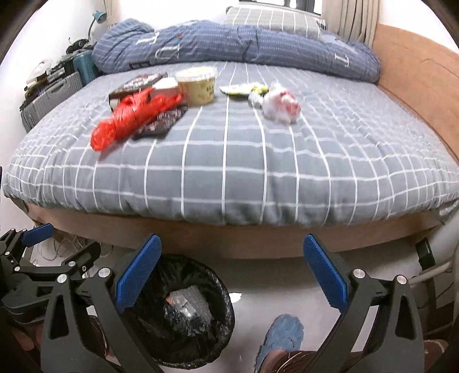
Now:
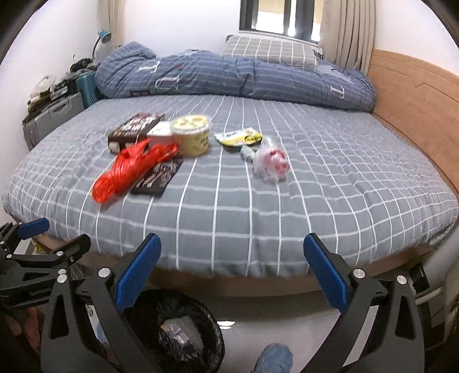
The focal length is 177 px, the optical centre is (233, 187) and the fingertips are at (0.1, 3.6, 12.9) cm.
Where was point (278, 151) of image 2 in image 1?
[288, 92]
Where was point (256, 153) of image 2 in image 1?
[265, 97]
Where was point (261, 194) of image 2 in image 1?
[273, 133]
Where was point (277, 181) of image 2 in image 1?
[288, 123]
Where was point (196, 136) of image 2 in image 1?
[201, 83]
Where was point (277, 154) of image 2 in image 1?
[287, 95]
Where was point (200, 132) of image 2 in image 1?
[206, 79]
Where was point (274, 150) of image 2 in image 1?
[284, 91]
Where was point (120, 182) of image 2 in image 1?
[121, 126]
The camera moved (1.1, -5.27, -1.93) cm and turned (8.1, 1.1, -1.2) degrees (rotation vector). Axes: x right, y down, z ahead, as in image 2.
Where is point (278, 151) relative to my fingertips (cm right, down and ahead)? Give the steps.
Same point in image 1: (288, 92)
Lens distortion: too large to triangulate
Depth ≈ 28.3 cm
Right of the camera ≈ 7.4 cm
Down from the camera ≈ -5.9 cm
From the fingertips = (right, down, depth) - fingertips = (7.4, -5.9, 28.3) - (0.1, 3.6, 12.9) = (7.3, -9.5, 15.4) cm
Between the fingers? no
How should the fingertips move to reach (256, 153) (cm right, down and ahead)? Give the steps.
Same point in image 1: (265, 97)
Lens distortion: too large to triangulate
Depth ≈ 30.7 cm
Right of the camera = (x - centre x) × depth / focal length = (256 - 233) × 30.7 / 177 = 4.0 cm
Down from the camera = (y - centre y) × depth / focal length = (153 - 187) × 30.7 / 177 = -5.9 cm
From the fingertips = (right, down, depth) - fingertips = (4.0, -5.9, 30.7) - (0.1, 3.6, 12.9) = (3.9, -9.5, 17.8) cm
Between the fingers? no
